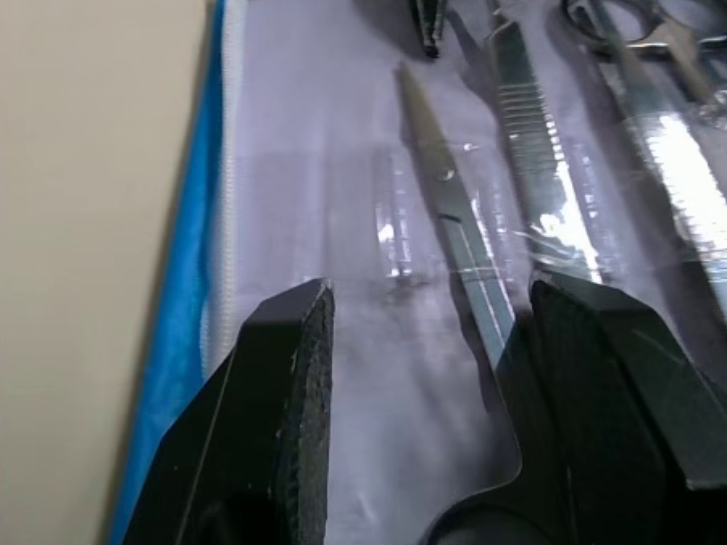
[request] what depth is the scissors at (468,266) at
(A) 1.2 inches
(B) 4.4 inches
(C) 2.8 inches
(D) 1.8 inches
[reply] B
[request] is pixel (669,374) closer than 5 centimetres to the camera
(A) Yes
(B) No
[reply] B
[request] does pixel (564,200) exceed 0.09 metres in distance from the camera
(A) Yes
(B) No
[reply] A
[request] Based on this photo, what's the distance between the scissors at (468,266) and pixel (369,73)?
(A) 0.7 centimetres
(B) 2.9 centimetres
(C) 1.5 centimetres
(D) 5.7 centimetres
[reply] D
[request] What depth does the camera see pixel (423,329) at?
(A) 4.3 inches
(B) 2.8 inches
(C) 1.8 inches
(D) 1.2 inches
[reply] A
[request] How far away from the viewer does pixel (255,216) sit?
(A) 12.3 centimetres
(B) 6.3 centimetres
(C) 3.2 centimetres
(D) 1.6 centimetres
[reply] A
